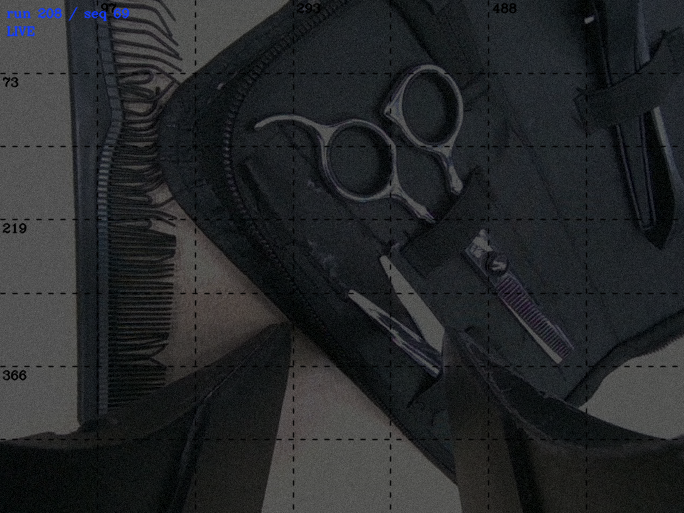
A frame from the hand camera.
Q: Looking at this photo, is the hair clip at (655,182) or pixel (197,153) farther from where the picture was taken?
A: The hair clip at (655,182)
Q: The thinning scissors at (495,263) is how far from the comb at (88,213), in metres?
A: About 0.13 m
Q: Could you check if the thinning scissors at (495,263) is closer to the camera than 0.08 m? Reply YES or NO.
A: NO
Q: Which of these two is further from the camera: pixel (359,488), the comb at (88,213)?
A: Pixel (359,488)
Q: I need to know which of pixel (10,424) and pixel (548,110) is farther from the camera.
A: Pixel (548,110)
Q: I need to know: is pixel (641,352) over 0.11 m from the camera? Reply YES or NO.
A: YES
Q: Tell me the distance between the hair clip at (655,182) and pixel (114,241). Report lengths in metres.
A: About 0.19 m
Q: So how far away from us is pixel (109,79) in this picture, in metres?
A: About 0.12 m
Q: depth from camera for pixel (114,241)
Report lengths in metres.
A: About 0.13 m
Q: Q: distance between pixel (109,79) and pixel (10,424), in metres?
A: About 0.10 m
